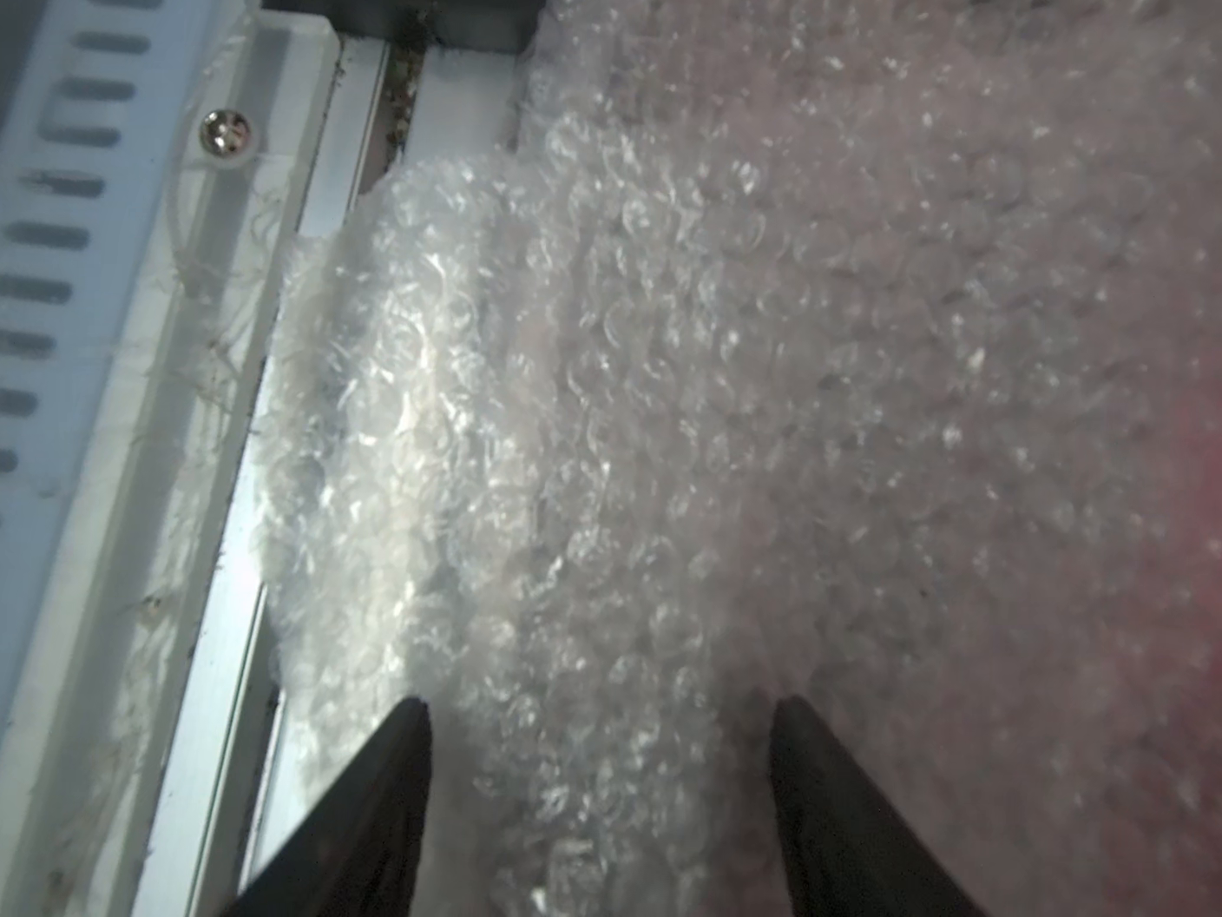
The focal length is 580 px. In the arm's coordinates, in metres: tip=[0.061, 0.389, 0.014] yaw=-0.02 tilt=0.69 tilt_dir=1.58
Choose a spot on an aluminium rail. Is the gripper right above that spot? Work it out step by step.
Aluminium rail: at (338, 162)
Where the gripper would land: (600, 717)
Error right in the picture ≈ -0.057 m
Error up in the picture ≈ 0.101 m
Picture right, in the arm's axes = (cos(yaw), sin(yaw)) = (cos(-0.02), sin(-0.02)) = (1.000, -0.020)
Picture up, in the arm's axes = (-sin(yaw), cos(yaw)) = (0.020, 1.000)
Move = error right × picture right + error up × picture up = -0.057 × (1.000, -0.020) + 0.101 × (0.020, 1.000) = (-0.055, 0.102) m
New position = tip + move = (0.061, 0.389) + (-0.055, 0.102) = (0.006, 0.491) m
Distance to move = √((-0.055)² + 0.102²) = 0.116 m
Lined up (within 0.02 m)? 0.116 ≥ 0.02, so no
